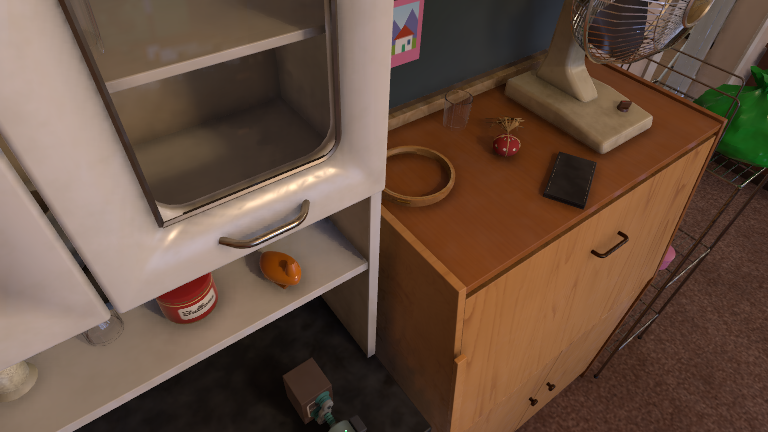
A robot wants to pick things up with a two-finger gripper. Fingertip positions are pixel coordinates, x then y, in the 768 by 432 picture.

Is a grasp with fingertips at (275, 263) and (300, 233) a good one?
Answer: No

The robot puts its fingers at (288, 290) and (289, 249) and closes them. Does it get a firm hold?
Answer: Yes

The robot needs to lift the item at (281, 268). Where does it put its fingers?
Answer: [[254, 271], [303, 272]]

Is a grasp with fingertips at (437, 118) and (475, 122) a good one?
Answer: No

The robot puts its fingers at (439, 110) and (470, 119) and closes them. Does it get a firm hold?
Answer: Yes

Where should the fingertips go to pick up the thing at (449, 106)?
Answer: [[438, 112], [475, 116]]

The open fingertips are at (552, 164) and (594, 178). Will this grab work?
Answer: Yes

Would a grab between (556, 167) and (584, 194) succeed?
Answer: No

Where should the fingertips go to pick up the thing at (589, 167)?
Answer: [[548, 174], [592, 187]]

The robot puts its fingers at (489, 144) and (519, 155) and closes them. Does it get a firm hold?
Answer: Yes

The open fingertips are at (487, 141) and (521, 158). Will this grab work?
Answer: Yes

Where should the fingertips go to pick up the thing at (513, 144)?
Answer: [[489, 142], [520, 155]]

